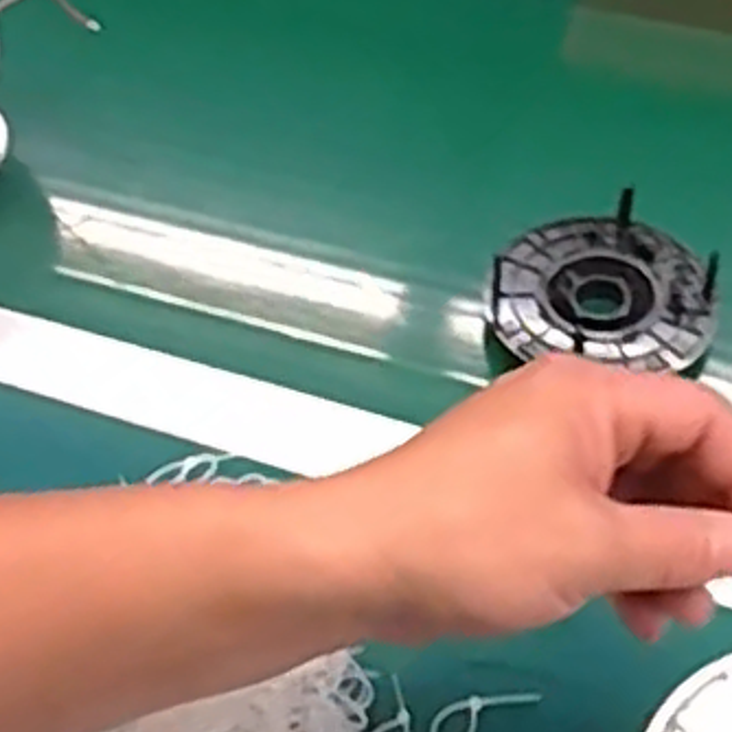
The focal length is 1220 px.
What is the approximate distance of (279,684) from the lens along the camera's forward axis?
0.437m

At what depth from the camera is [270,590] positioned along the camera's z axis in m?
0.326

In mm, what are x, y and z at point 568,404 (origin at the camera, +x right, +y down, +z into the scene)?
(56, 11, 341)

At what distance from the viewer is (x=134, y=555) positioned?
1.081ft

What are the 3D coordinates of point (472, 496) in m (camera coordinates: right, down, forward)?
(0.028, 0.035, 0.328)

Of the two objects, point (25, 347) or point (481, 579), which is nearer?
point (481, 579)

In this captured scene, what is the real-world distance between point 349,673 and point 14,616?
0.160m

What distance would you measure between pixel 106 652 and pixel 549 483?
0.129 meters

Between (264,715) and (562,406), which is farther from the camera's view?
(264,715)

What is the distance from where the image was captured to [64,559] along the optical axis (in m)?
0.330

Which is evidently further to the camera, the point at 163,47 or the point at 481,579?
the point at 163,47

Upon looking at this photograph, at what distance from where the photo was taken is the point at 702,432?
35.3 cm

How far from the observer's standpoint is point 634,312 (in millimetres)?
553

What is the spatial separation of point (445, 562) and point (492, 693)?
146mm

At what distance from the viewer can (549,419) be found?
337 millimetres

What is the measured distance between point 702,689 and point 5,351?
0.415 metres

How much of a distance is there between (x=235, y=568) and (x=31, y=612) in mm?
56

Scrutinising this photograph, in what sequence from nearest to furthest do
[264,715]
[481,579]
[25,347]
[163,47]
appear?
[481,579]
[264,715]
[25,347]
[163,47]

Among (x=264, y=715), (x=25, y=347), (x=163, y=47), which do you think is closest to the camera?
(x=264, y=715)

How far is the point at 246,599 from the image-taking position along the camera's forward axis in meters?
0.328

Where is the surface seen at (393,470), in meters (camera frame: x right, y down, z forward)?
(0.007, 0.029, 0.338)

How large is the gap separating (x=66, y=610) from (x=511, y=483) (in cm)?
12.4

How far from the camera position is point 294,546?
325 millimetres
